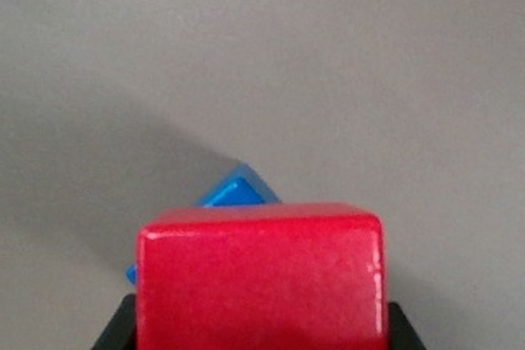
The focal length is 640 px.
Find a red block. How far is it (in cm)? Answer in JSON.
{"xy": [263, 332], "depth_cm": 12.8}
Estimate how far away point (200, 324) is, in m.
0.127
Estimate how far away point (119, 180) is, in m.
0.251
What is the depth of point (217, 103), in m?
0.254
